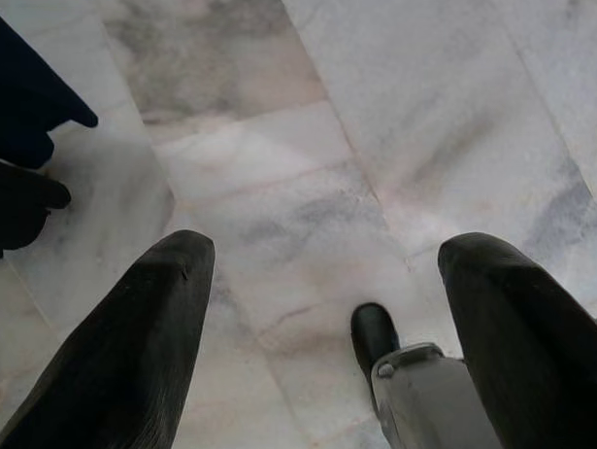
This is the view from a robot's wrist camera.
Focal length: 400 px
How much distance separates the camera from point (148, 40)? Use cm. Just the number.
69.6
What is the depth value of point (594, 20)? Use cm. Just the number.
66.5
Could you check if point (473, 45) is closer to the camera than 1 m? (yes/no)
yes
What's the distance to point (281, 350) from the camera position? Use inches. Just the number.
24.9
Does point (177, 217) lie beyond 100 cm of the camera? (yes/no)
no
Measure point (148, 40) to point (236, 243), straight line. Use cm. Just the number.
39.4
